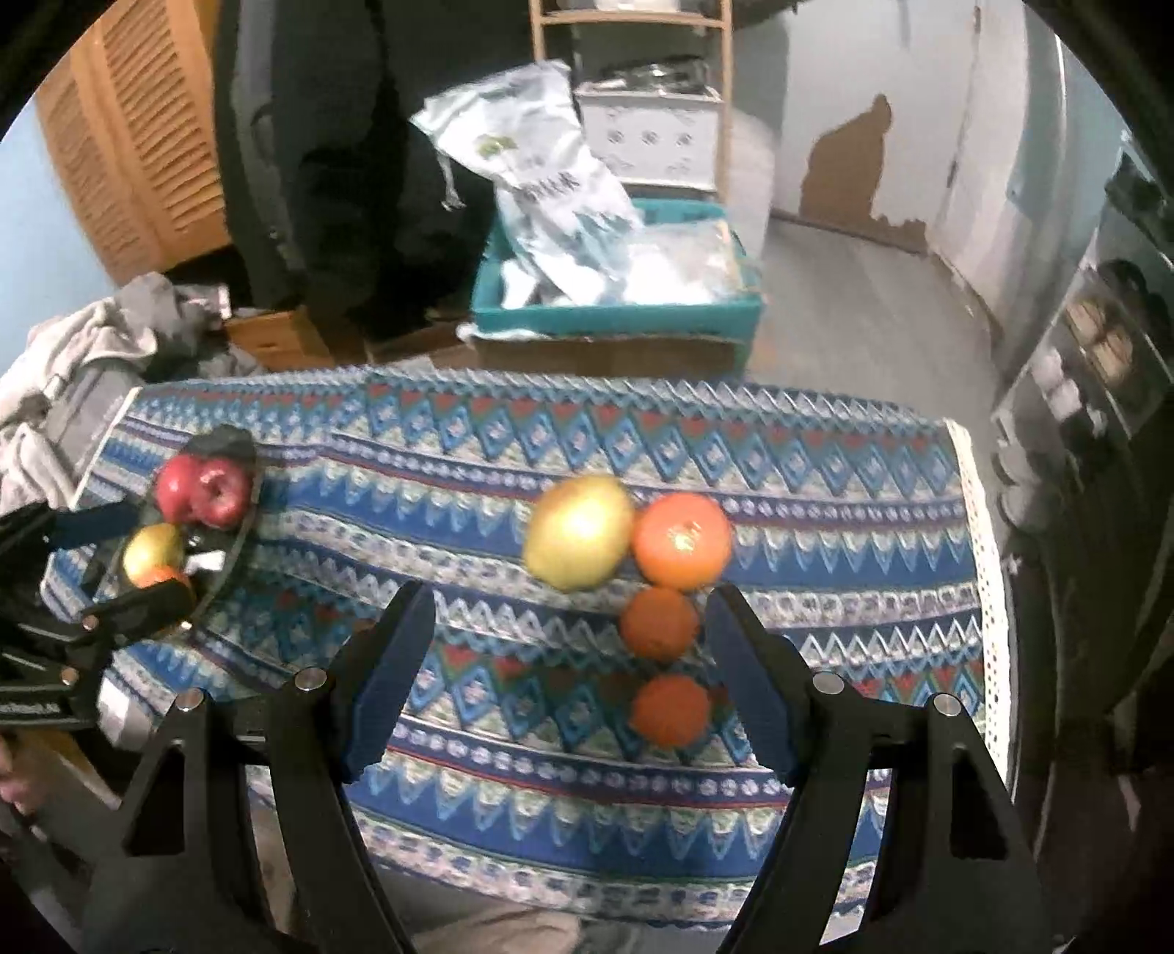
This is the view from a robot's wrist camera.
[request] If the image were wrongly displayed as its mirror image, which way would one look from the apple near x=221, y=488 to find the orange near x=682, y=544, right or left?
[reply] left
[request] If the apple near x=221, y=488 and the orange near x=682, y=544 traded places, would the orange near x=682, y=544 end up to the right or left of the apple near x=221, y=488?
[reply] left
